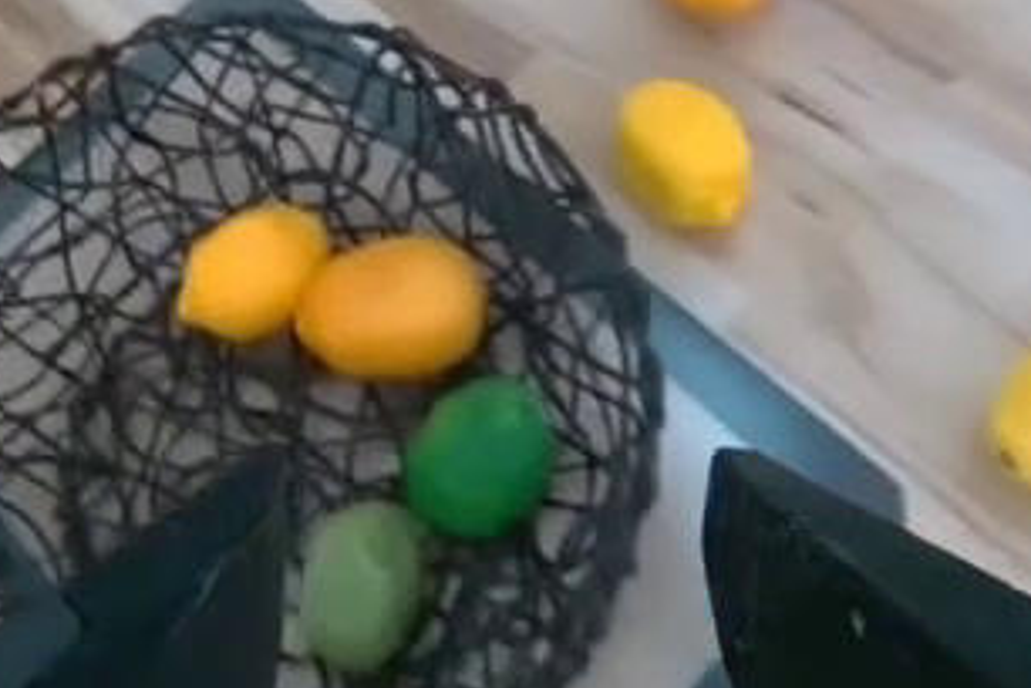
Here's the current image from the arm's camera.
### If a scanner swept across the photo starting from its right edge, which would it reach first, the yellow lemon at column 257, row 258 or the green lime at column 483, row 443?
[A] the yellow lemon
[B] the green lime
[B] the green lime

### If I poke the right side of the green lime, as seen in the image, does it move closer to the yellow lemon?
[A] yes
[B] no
[A] yes

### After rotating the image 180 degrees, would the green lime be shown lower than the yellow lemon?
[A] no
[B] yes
[A] no

